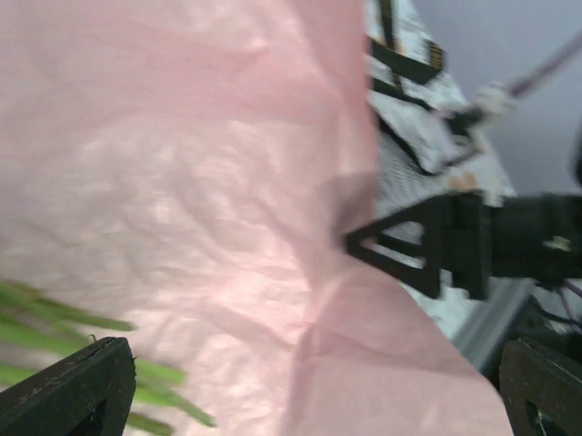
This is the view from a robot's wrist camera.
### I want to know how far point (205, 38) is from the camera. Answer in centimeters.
Around 32.5 centimeters.

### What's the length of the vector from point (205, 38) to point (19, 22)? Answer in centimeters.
I'd say 12.7 centimeters.

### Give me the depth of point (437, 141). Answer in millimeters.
485 millimeters.

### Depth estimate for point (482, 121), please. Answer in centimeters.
It's 24.5 centimeters away.

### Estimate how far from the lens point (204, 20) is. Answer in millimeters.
Point (204, 20) sits about 328 millimeters away.

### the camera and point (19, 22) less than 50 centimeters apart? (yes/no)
yes

